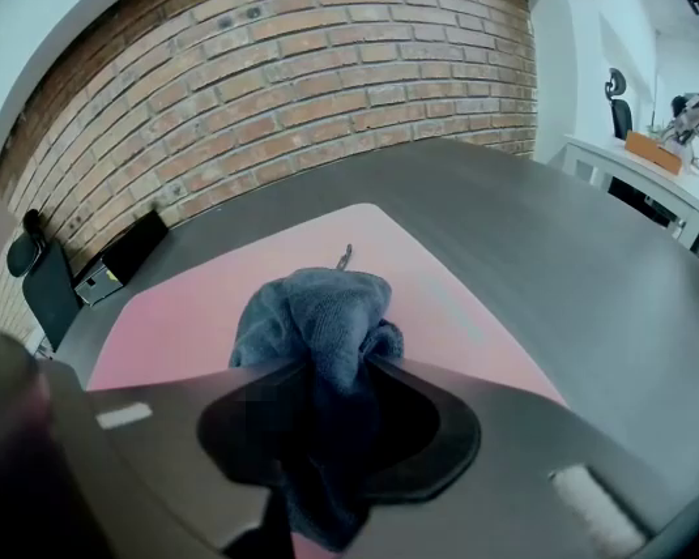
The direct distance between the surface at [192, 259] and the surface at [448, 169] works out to 18.7 in.
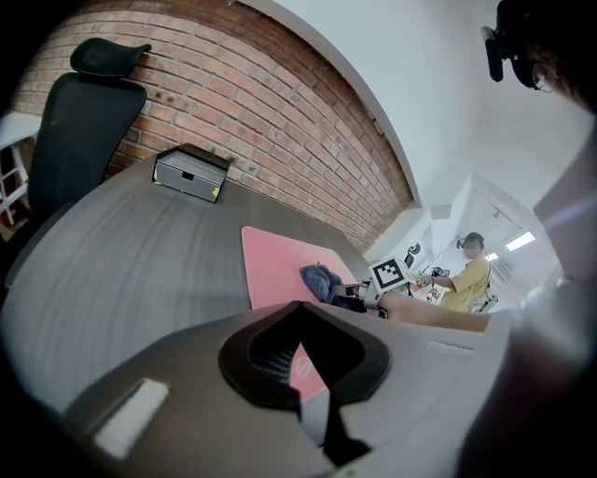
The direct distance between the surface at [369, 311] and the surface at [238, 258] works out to 12.5 in.
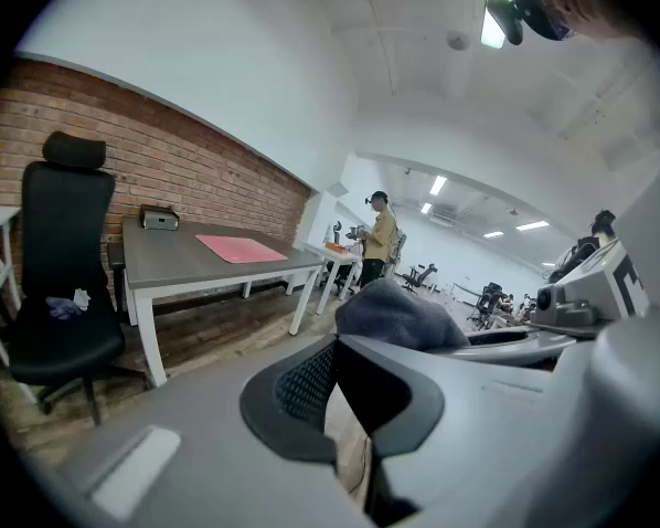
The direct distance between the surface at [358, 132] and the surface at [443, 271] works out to 221.0 in.
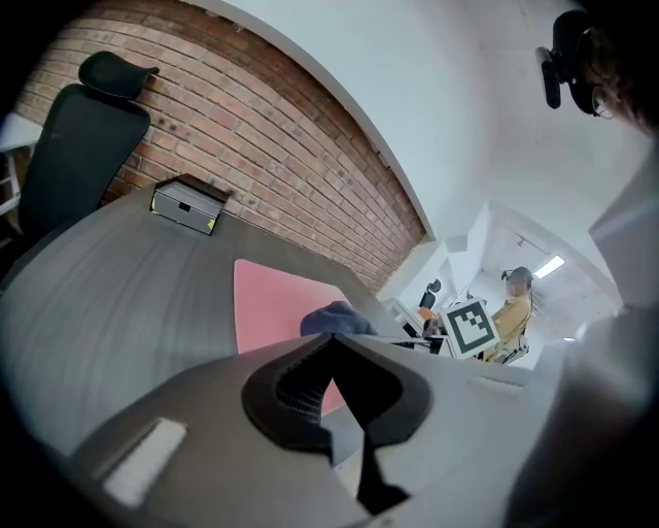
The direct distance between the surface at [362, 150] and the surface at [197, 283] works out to 34.8 in.
